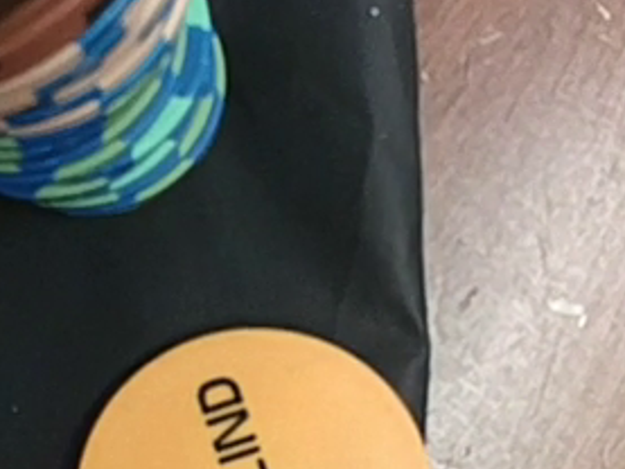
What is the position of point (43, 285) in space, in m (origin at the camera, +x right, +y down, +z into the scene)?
(-0.039, 0.007, 0.105)

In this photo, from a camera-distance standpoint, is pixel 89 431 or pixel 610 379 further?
pixel 610 379

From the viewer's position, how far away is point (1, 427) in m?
0.100

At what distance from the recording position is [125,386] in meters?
0.099

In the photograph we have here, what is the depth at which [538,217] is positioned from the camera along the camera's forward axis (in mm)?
123

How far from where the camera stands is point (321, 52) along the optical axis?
11.4cm

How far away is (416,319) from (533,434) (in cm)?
3.0

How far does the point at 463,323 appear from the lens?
0.119m

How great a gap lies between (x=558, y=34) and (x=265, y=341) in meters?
0.075

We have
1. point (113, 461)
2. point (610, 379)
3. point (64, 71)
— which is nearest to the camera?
point (64, 71)

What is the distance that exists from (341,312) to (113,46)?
0.187 feet

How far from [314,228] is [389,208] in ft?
0.038

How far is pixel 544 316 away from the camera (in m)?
0.121

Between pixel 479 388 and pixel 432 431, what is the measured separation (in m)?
0.010

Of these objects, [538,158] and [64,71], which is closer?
[64,71]

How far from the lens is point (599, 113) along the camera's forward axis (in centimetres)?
12.7

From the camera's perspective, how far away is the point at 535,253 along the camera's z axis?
122 mm

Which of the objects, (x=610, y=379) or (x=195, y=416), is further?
(x=610, y=379)

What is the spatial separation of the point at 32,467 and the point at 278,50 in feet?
0.237

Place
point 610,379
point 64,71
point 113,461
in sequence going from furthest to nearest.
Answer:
point 610,379 > point 113,461 > point 64,71

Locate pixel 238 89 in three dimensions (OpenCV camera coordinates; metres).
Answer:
(-0.011, -0.022, 0.113)

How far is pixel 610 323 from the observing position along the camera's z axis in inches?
4.85

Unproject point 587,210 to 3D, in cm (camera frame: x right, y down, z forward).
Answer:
(4.7, -0.4, 12.5)
